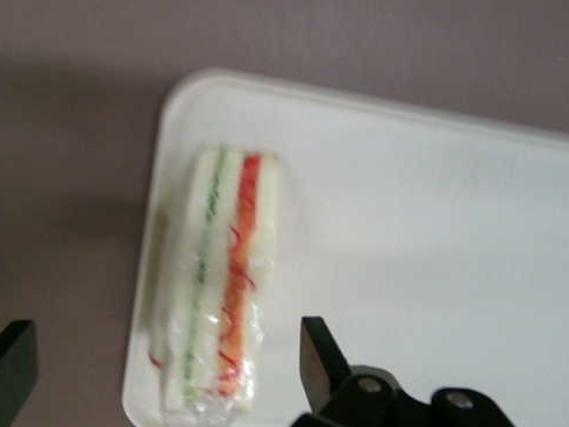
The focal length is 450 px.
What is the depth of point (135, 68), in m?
0.272
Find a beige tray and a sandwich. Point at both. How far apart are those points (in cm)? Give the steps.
Beige tray: at (435, 227), depth ≈ 30.6 cm
Sandwich: at (221, 275), depth ≈ 23.2 cm
Difference across the image ≈ 14.5 cm
Depth difference = 30.6 − 23.2 = 7.4 cm
Total distance = √(difference across the image² + depth difference²) = √(14.5² + 7.4²) = 16.3 cm
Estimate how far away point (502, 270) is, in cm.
31.6
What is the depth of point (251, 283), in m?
0.234
